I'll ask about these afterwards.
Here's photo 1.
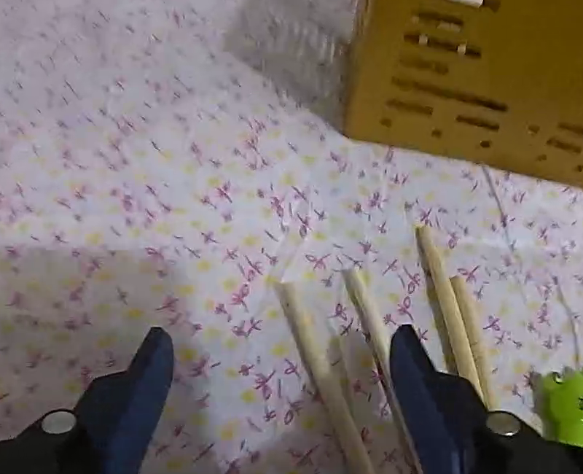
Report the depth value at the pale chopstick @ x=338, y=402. about 0.128 metres
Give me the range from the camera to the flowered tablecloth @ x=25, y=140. about 0.171 metres
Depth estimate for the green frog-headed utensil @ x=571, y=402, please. about 0.123 metres
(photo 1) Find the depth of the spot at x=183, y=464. about 0.115 metres
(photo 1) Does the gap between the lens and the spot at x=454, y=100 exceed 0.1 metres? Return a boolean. true
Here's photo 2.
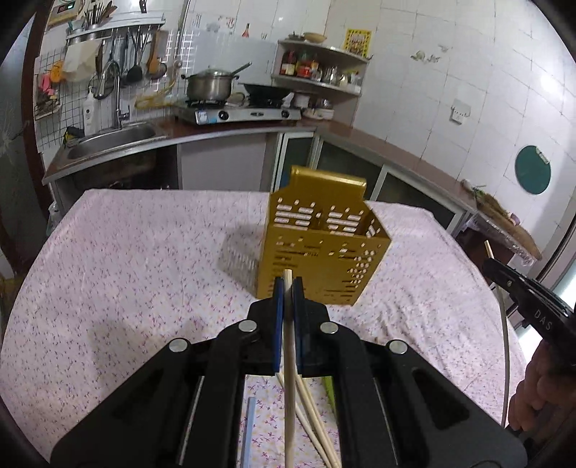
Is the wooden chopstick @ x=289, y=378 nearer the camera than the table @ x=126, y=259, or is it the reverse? the wooden chopstick
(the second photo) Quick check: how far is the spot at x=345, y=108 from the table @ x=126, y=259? about 1.975 metres
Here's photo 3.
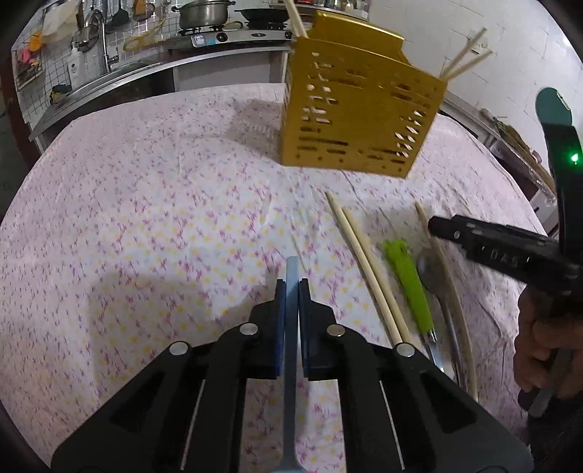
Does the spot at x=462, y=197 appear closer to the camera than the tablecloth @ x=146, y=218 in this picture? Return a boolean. false
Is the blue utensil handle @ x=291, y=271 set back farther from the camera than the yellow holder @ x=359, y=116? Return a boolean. false
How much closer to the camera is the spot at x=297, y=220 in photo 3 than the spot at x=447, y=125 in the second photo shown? 0.998 metres
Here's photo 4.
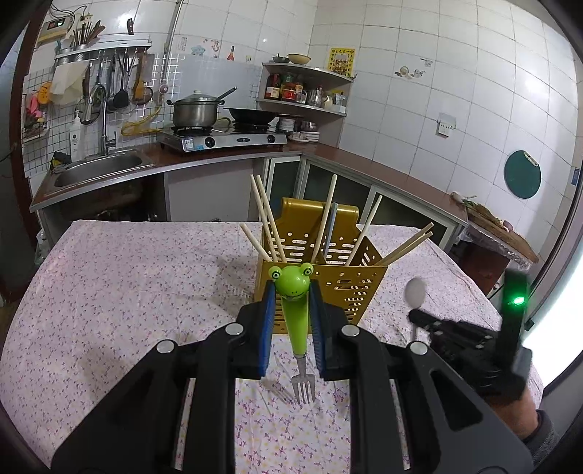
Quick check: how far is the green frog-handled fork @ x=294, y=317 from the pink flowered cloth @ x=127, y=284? about 0.317 metres
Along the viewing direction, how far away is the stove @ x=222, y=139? about 1.022 metres
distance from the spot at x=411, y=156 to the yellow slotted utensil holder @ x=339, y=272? about 1.637 metres
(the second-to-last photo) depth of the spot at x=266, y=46 about 0.807 metres
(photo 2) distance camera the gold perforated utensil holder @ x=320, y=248 about 0.252 metres
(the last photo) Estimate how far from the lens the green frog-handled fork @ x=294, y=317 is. about 0.128 metres
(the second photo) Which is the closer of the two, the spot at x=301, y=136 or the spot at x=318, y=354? the spot at x=318, y=354
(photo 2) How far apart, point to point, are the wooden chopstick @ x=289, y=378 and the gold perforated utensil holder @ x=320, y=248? about 0.171 metres
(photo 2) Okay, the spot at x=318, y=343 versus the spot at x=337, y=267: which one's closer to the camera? the spot at x=318, y=343
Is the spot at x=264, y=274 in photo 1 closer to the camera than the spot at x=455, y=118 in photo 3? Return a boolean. true
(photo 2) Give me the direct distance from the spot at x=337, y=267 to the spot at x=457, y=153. about 1.624 metres
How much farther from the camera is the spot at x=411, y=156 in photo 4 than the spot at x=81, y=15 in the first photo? 1.258 metres
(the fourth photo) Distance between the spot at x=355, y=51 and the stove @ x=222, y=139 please about 1.461 metres
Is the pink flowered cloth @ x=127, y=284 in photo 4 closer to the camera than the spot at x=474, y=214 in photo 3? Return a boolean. false
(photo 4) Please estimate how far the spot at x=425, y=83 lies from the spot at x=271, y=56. about 1.249 metres
